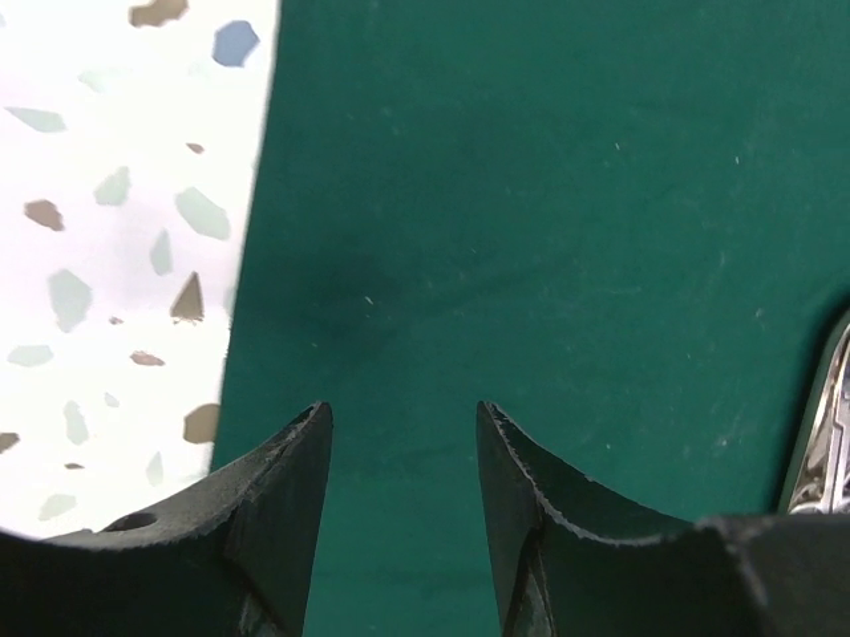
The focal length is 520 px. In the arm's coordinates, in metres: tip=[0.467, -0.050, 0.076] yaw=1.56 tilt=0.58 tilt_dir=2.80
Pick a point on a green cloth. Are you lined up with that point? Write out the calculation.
Green cloth: at (567, 212)
Where the gripper would land: (379, 342)
Gap right in the image ≈ 0.074 m
Gap up in the image ≈ 0.049 m
Image right, in the arm's axes = (cos(yaw), sin(yaw)) = (cos(1.56), sin(1.56)) = (0.011, 1.000)
Image up, in the arm's axes = (-sin(yaw), cos(yaw)) = (-1.000, 0.011)
Move = gap right × image right + gap up × image up = 0.074 × (0.011, 1.000) + 0.049 × (-1.000, 0.011) = (-0.048, 0.075) m
Target = tip + move = (0.467, -0.050) + (-0.048, 0.075) = (0.419, 0.025) m
Length of the move = √((-0.048)² + 0.075²) = 0.089 m
Lined up (within 0.02 m)? 0.089 ≥ 0.02, so no
